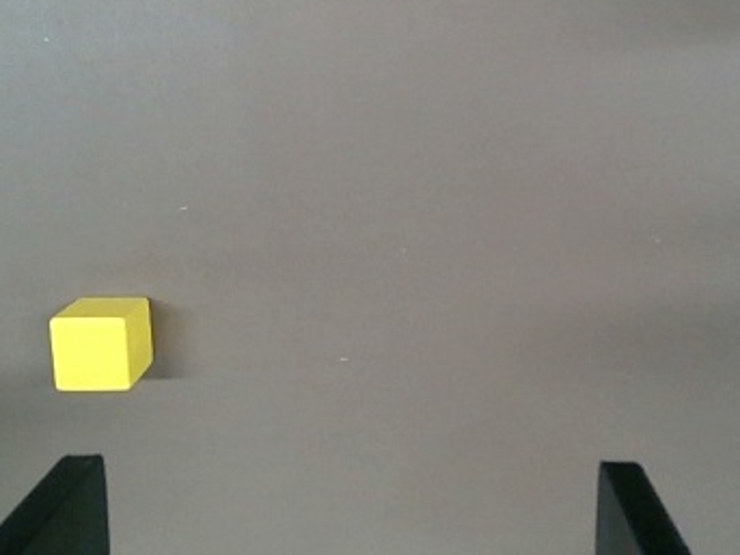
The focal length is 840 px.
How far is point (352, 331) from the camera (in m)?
0.58
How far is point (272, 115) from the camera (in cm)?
56.1
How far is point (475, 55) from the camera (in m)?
0.55
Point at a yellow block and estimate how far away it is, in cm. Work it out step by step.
Pixel: (100, 335)
Edge pixels: (52, 344), (152, 344)
Span in the image = 152 - 52 = 100 px
Actual span: about 6.4 cm
Distance = focal length * actual span / span in the image = 840 * 6.4 / 100 = 53.8 cm
